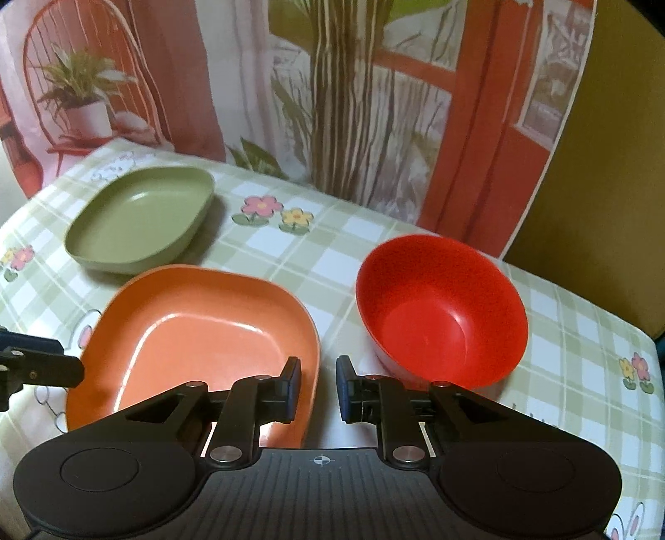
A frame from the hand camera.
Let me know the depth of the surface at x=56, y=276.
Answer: 0.232 metres.
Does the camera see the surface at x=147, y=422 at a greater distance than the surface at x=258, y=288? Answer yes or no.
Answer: No.
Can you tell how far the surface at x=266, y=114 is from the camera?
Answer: 0.329 metres.
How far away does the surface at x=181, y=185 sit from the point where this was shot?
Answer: 0.300 metres.
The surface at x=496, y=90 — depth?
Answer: 0.195 metres.
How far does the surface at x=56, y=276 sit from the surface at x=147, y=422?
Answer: 0.284 metres.
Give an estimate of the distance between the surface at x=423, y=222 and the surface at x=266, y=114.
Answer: 0.228 metres.
